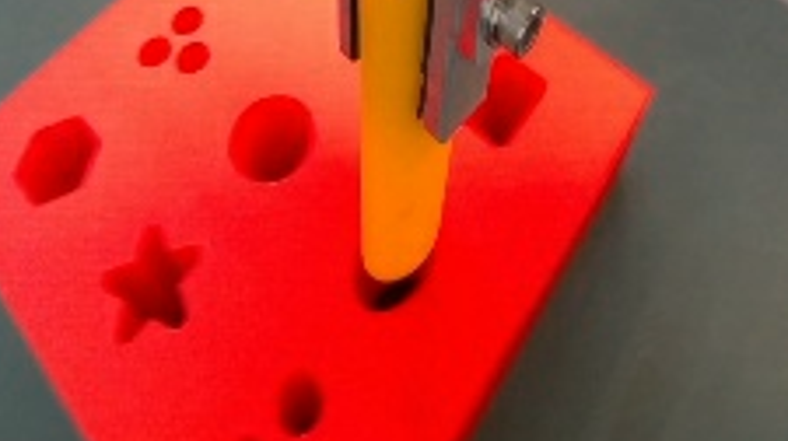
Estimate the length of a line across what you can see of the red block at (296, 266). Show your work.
Actual size ≈ 23.6 cm
Endpoints: (19, 88), (493, 393)
Apparent size = √((493 - 19)² + (393 - 88)²) = 564 px
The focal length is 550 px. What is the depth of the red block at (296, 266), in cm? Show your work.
Distance from the camera = focal length × actual size / apparent size = 550 × 23.6 / 564 = 23.0 cm
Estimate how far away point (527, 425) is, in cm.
23.0
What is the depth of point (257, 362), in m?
0.196
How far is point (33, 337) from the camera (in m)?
0.204
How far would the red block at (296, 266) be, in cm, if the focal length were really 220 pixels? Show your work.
Distance from the camera = focal length × actual size / apparent size = 220 × 23.6 / 564 = 9.2 cm
